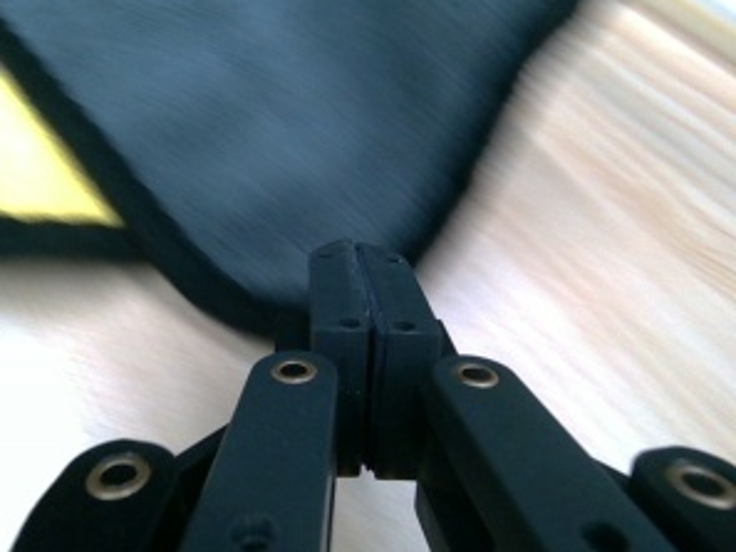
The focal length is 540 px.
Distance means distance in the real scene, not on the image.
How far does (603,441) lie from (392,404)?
6.9 centimetres

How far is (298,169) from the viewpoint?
139 millimetres

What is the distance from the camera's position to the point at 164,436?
10.4cm

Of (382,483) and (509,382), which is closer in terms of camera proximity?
(509,382)

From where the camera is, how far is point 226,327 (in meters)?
0.11

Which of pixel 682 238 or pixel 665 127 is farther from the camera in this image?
pixel 665 127

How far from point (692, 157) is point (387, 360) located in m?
0.15

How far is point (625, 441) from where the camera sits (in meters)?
0.12

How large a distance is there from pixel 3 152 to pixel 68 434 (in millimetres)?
72

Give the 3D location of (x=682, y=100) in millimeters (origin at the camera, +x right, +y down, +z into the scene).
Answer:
(103, -58, 189)

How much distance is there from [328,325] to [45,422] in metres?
0.07

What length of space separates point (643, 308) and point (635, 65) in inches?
3.84

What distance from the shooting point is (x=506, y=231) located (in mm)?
147

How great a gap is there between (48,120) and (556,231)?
0.445ft

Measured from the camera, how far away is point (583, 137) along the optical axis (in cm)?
17.1

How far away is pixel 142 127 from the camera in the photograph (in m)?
0.13

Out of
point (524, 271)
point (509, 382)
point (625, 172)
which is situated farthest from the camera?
point (625, 172)

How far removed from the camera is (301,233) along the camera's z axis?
127 mm

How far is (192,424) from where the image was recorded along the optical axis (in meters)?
0.11

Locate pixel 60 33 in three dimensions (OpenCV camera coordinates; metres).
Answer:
(-0.090, -0.072, 0.148)

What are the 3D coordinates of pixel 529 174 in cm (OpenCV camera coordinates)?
(4.5, -2.9, 15.9)

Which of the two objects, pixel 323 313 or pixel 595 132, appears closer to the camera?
pixel 323 313

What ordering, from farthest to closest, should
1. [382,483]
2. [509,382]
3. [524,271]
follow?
[524,271], [382,483], [509,382]
